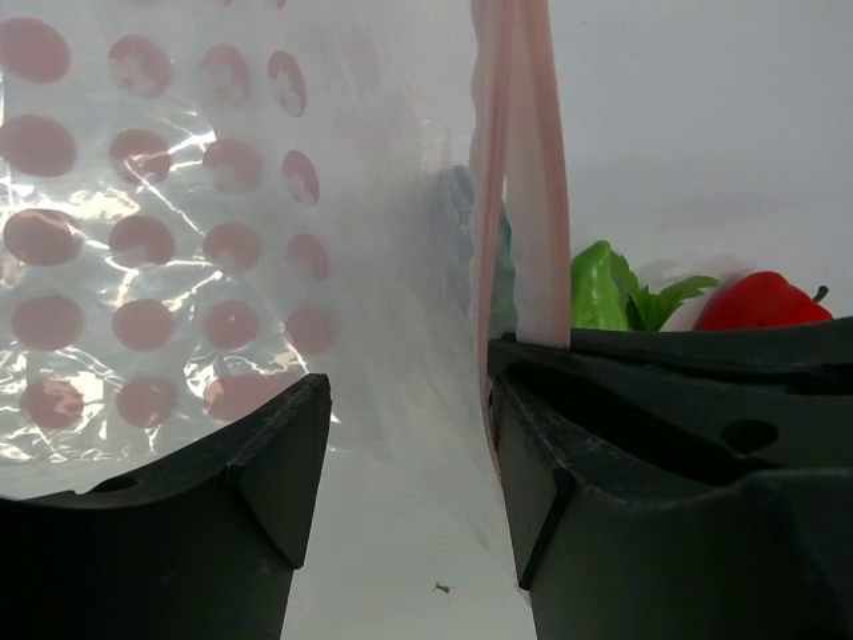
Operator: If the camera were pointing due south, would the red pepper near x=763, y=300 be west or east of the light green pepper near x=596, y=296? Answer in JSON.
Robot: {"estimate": "west"}
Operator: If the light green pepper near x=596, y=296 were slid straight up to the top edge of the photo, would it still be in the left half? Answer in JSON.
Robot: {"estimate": "no"}
